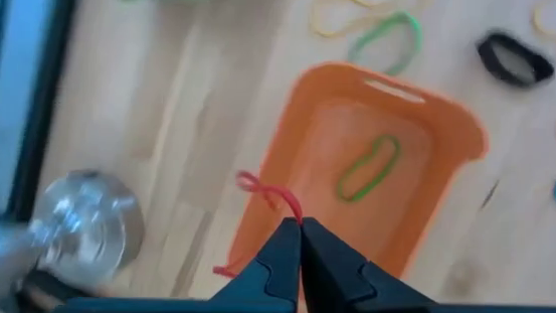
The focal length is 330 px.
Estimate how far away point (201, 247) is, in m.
0.36
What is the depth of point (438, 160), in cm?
28.9
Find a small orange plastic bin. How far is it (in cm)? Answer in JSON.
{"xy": [352, 106], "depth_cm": 31.0}
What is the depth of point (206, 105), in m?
0.35
